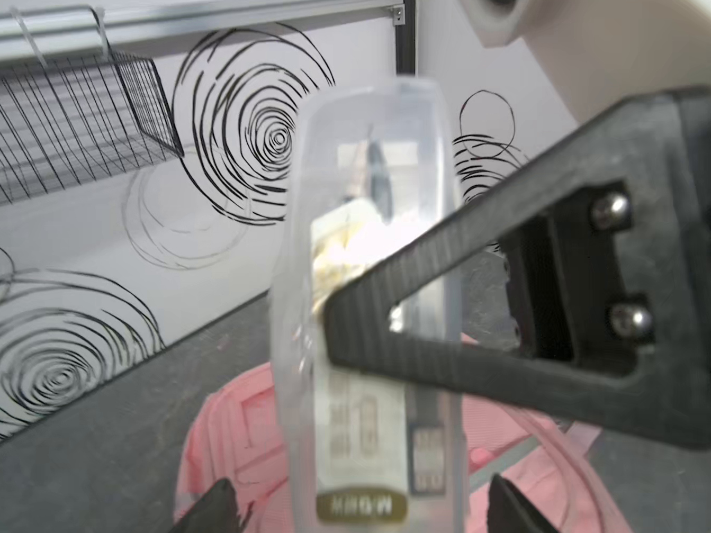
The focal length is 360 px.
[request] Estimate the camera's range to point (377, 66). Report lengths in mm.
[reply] 747 mm
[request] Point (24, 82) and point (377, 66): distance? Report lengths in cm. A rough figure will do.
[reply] 56 cm
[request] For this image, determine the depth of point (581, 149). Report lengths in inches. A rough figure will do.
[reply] 3 in
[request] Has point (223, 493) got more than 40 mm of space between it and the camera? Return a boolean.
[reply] true
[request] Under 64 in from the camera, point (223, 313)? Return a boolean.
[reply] true
